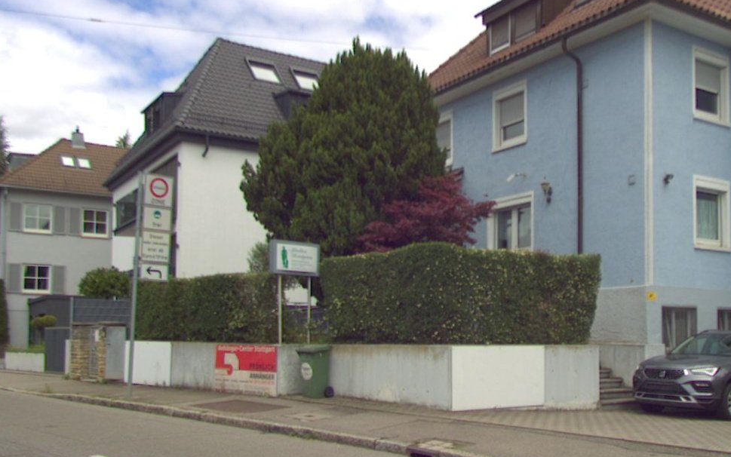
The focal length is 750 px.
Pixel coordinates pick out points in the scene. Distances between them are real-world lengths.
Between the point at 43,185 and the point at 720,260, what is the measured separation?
33116 mm

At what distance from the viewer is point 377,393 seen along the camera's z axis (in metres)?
12.2

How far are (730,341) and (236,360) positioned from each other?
31.6 feet

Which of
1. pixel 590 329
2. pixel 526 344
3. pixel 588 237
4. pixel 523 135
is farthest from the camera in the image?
pixel 523 135

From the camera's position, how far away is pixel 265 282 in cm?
1431

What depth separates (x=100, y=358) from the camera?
19583 mm

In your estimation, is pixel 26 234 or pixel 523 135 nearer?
pixel 523 135

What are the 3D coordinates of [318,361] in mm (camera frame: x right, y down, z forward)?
(-817, 2288, 13276)

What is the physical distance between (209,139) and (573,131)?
44.1ft

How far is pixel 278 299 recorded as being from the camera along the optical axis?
14365 mm

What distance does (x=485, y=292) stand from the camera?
1213 cm

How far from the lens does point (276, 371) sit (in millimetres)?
13592

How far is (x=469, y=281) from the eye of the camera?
39.3 feet

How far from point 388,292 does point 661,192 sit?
6185 mm

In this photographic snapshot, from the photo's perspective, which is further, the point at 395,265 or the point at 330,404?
the point at 395,265

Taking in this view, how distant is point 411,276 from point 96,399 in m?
5.88

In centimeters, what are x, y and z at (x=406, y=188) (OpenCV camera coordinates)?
(86, -80, 1564)

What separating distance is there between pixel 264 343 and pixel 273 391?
1.21 m

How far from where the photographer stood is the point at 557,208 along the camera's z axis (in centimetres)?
1693

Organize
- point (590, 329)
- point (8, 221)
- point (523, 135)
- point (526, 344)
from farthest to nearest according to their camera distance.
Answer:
point (8, 221) > point (523, 135) > point (590, 329) > point (526, 344)

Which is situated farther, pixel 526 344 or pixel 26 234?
pixel 26 234

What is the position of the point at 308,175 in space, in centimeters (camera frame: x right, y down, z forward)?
(-113, -103, 1541)

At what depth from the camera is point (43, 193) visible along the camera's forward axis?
39.1m
